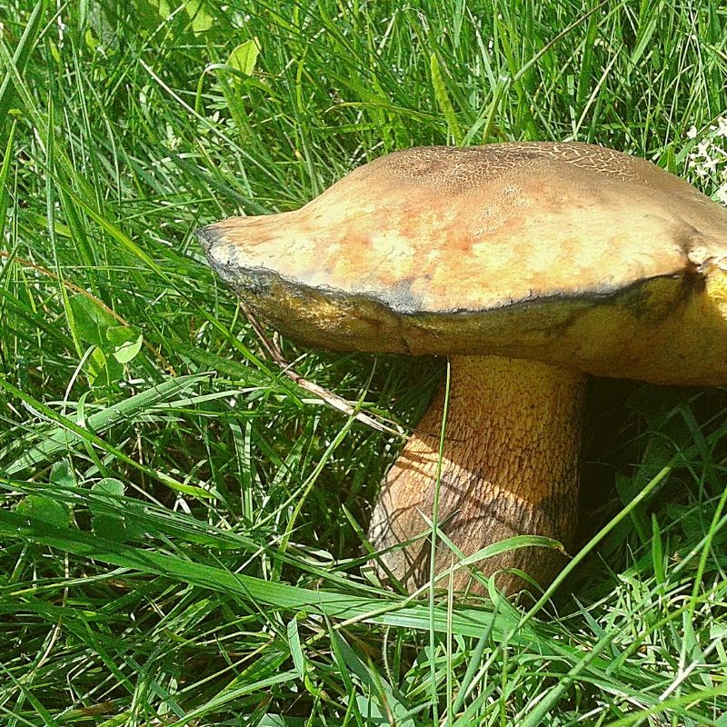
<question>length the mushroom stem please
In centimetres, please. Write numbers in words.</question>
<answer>Seven centimetres</answer>
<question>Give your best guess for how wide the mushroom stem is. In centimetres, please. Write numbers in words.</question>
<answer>Five centimetres</answer>
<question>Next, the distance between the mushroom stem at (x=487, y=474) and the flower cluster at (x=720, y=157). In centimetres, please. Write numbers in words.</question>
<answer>Twelve centimetres</answer>
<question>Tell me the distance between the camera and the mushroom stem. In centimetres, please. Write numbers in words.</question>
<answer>Thirty-four centimetres</answer>
